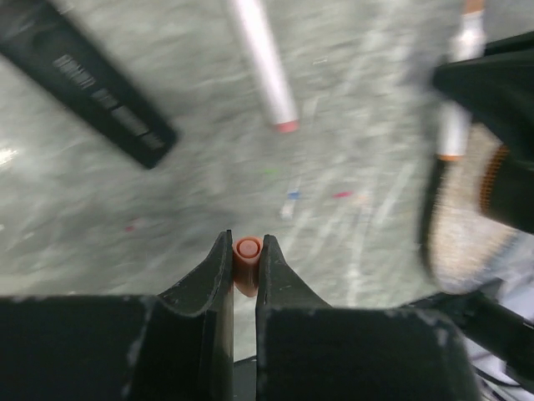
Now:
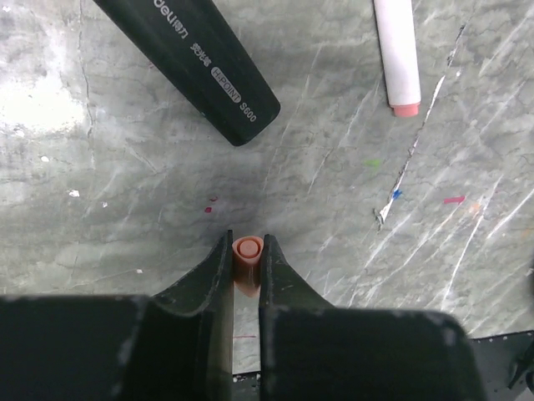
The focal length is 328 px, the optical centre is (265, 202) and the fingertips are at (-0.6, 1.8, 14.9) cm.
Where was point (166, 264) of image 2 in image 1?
[98, 282]
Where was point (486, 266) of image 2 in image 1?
[380, 246]
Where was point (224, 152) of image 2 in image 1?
[136, 176]
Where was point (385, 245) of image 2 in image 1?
[294, 239]
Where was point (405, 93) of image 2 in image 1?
[281, 114]
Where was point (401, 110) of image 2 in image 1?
[281, 127]
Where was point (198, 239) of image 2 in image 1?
[124, 256]
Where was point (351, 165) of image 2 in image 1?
[252, 175]
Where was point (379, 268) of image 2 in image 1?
[292, 260]
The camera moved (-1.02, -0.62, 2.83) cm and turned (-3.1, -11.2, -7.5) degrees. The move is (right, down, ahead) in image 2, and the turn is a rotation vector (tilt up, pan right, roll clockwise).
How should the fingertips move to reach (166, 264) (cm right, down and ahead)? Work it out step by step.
In image 1: (98, 282)
Lens distortion: small
Without the rotation = (98, 282) rotated by (3.1, 11.2, 7.5) degrees = (166, 242)
Shift in y = 242 - 264 = -22 px
Pixels from centre = 242 - 202 = 40 px
Depth = (focal length * move down - pixels from centre * move ahead) / shift = (328 * (-0.62) - 40 * 2.83) / (-22) = (-203.36 - 113.2) / (-22) = -316.56 / (-22) = 14.4 cm
Right of the camera = (x - centre x) * depth / focal length = (166 - 265) * 14.4 / 328 = -4.3 cm
Down from the camera = (y - centre y) * depth / focal length = (264 - 202) * 14.4 / 328 = 2.7 cm
From the fingertips = (right, down, depth) - fingertips = (-4.3, 2.7, 14.4) - (-0.6, 1.8, 14.9) = (-3.7, 0.9, -0.5) cm
Between the fingers? maybe
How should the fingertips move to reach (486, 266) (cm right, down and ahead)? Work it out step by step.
In image 1: (380, 246)
Lens distortion: small
Without the rotation = (380, 246) rotated by (3.1, 11.2, 7.5) degrees = (451, 252)
Shift in x = 451 - 486 = -35 px
Pixels from centre = 451 - 265 = 186 px
Depth = (focal length * move right - pixels from centre * move ahead) / shift = (328 * (-1.02) - 186 * 2.83) / (-35) = (-334.56 - 526.38) / (-35) = -860.94 / (-35) = 24.6 cm
Right of the camera: about 16.8 cm
Down from the camera: about 4.8 cm
From the fingertips = (right, down, depth) - fingertips = (16.8, 4.8, 24.6) - (-0.6, 1.8, 14.9) = (17.4, 3.0, 9.7) cm
Between the fingers? no
